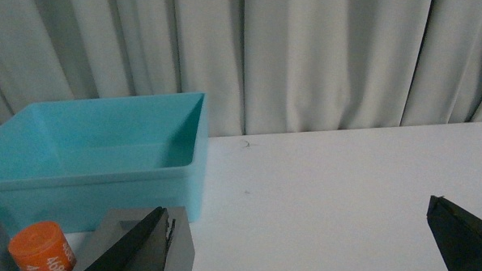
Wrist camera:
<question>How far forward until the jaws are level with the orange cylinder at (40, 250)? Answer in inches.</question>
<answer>5.6</answer>
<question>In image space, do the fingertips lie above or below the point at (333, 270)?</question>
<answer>above</answer>
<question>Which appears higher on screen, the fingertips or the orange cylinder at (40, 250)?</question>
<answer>the fingertips</answer>
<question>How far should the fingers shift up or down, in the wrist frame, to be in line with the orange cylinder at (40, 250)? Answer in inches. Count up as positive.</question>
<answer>-7.4</answer>
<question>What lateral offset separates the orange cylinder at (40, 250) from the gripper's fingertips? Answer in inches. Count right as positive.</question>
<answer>-8.9</answer>
